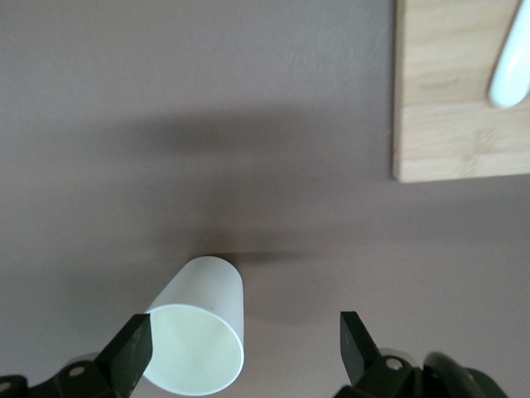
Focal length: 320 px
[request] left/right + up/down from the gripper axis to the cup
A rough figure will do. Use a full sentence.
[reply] The gripper is lined up with the cup once it moves 4 cm to the left and 7 cm down.
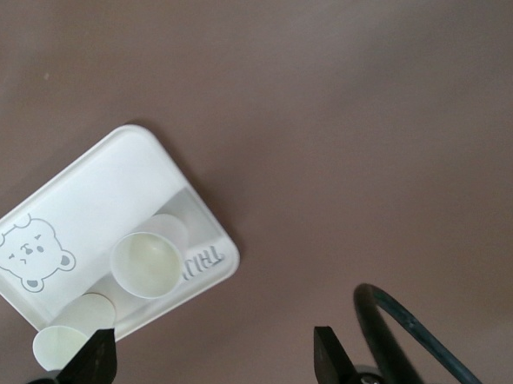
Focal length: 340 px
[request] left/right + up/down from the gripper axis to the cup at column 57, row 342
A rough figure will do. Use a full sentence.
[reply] The gripper is lined up with the cup at column 57, row 342 once it moves 20 cm to the left and 12 cm down.
